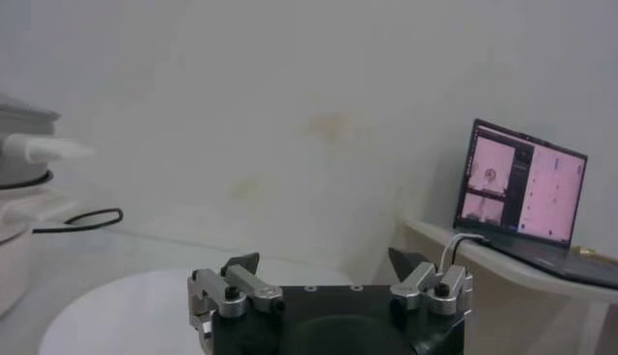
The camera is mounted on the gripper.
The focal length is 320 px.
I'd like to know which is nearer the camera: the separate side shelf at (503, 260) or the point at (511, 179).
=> the separate side shelf at (503, 260)
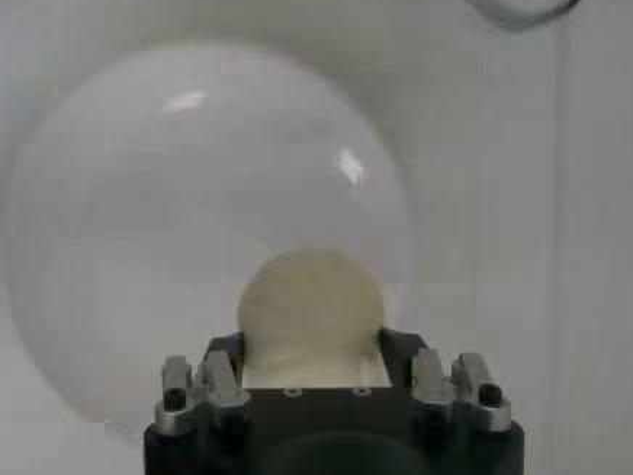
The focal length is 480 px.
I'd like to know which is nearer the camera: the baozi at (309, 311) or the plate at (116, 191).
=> the baozi
